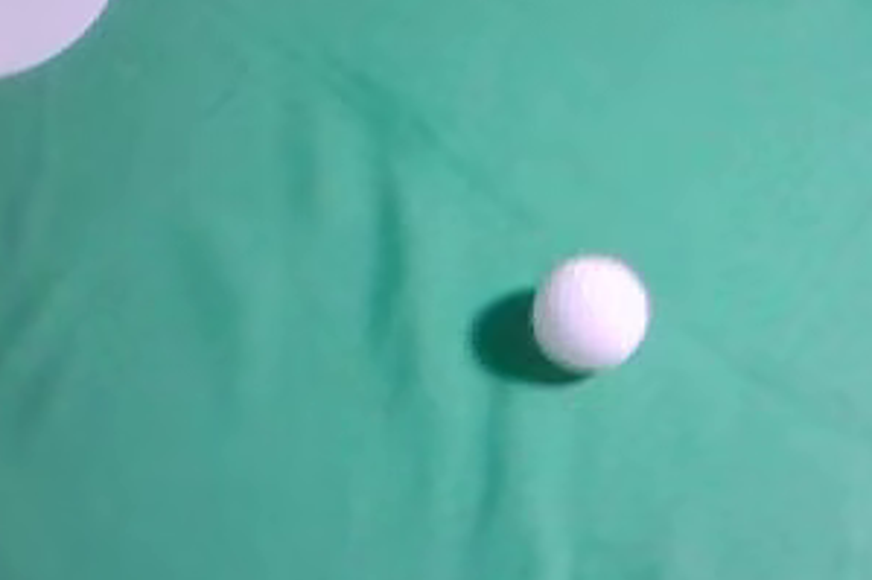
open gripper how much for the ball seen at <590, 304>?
41 millimetres
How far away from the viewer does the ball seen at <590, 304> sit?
499 millimetres
